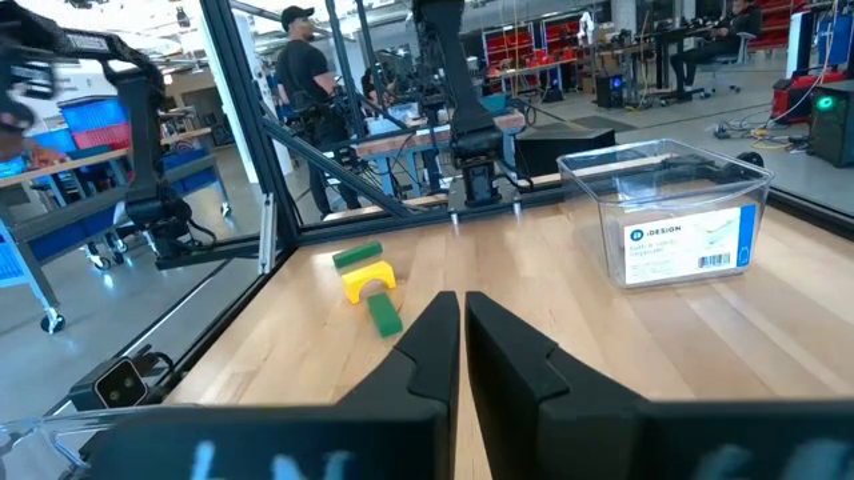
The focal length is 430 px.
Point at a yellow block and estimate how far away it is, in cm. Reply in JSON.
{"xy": [378, 271], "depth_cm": 54.3}
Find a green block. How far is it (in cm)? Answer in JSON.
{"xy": [383, 314], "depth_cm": 47.4}
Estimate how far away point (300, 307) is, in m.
0.551
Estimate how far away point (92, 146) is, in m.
3.384
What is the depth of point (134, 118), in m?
0.746
